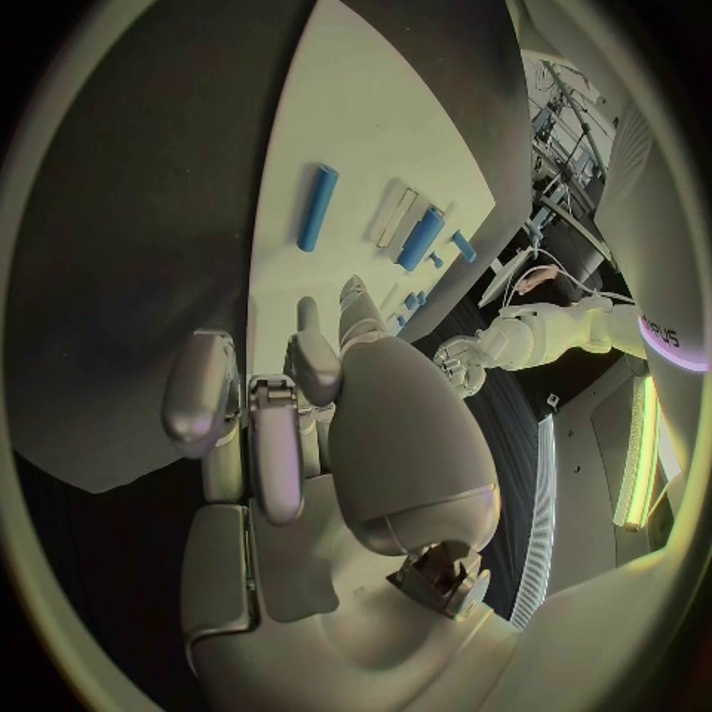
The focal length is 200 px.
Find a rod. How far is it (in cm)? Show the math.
Pixel: (316, 205)
Edge pixels: (302, 249), (329, 166)
Span in pixels = sqrt((329 - 302)^2 + (249 - 166)^2) = 87 px
Actual span ≈ 5.0 cm
Depth = focal length * actual span / span in pixels = 200 * 5.0 / 87 = 11.5 cm
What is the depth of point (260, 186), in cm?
9.7
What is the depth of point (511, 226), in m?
0.429
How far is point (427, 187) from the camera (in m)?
0.170
